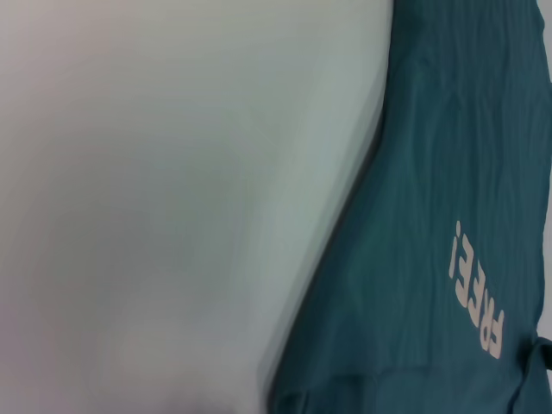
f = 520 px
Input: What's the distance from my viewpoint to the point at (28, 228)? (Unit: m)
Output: 0.124 m
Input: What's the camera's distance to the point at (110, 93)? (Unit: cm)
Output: 14.4 cm
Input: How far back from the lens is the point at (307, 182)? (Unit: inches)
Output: 9.0 in
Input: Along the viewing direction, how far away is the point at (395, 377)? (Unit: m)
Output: 0.284 m
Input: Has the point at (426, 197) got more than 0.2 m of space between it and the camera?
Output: yes
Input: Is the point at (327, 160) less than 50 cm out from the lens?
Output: yes
